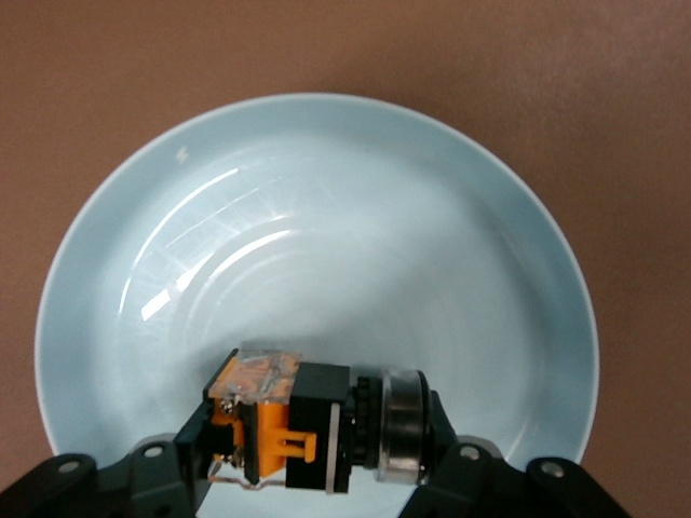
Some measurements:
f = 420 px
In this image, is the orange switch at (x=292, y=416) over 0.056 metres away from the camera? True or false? true
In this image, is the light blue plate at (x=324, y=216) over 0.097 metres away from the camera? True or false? true
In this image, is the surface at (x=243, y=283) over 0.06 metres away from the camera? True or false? true
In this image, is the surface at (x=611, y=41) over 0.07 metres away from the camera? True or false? true
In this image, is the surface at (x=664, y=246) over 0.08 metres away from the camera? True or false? true
